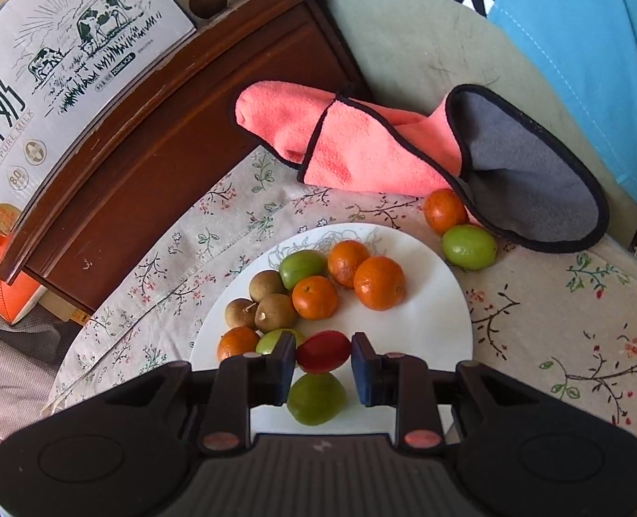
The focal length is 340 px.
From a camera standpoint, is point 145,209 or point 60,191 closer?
point 60,191

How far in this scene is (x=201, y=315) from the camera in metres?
0.302

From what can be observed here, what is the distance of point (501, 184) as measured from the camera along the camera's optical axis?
214 millimetres

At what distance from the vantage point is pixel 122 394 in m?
0.068

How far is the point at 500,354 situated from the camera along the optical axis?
0.164 m

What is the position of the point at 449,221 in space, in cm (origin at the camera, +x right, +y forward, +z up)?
(8.6, 21.3, 2.5)

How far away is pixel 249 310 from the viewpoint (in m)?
0.239

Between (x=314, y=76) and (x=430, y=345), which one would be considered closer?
(x=430, y=345)

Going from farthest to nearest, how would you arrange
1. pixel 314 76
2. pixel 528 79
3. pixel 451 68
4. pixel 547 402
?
pixel 314 76, pixel 451 68, pixel 528 79, pixel 547 402

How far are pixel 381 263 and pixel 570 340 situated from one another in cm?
12.0

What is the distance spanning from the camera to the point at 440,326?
0.601 ft

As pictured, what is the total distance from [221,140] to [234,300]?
0.594 ft

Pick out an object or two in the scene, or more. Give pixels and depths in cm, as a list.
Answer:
- green fruit (468,244): 19.5 cm
- pink-and-grey mitt (524,180): 19.9 cm
- oranges (379,283): 19.6 cm
- white plate (441,300): 19.1 cm
- brown longans (275,312): 22.4 cm

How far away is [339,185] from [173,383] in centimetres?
26.3

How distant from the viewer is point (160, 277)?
0.342m

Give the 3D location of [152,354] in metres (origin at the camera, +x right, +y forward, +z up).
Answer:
(-0.167, 0.307, -0.096)

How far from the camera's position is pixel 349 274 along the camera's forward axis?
21.9 cm

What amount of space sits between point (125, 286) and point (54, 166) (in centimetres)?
16.7
